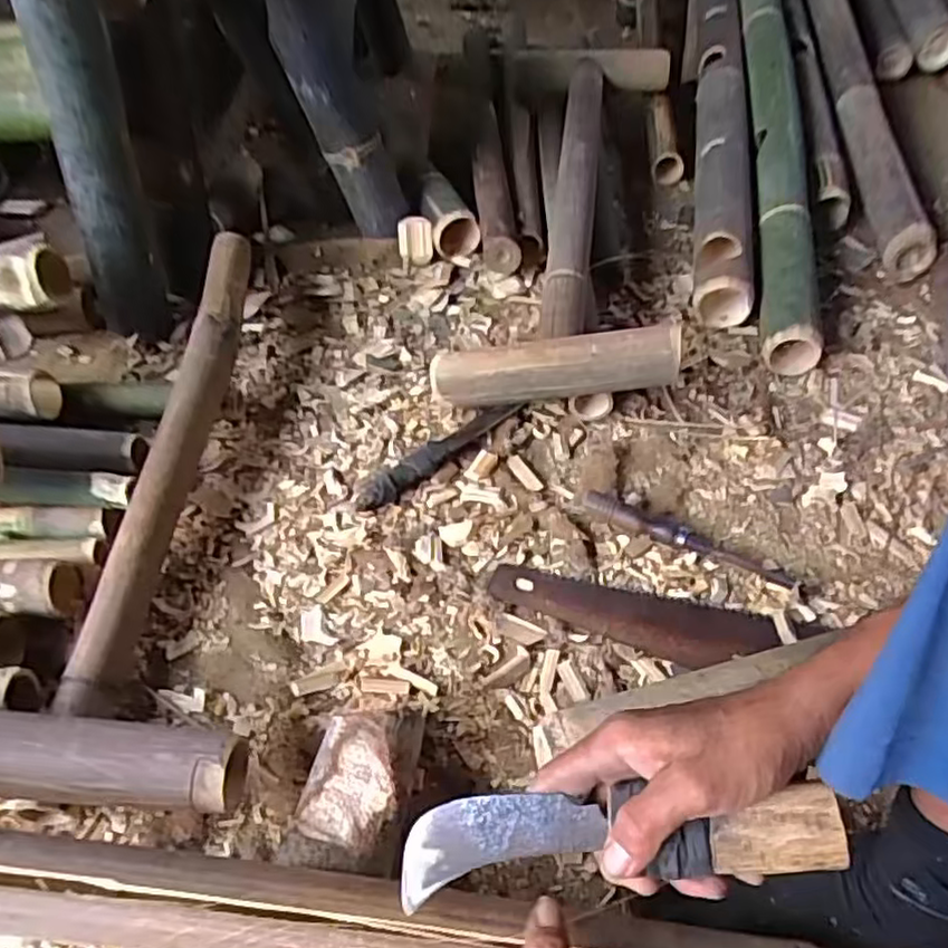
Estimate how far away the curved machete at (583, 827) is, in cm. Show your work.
Endpoints: (400, 863), (845, 821)
Actual span: about 24.0 cm
Span in the image = sqrt((845 - 400)^2 + (863 - 821)^2) = 447 px
Focal length: about 740 px
Depth = focal length * actual span / span in the image = 740 * 24.0 / 447 = 39.7 cm
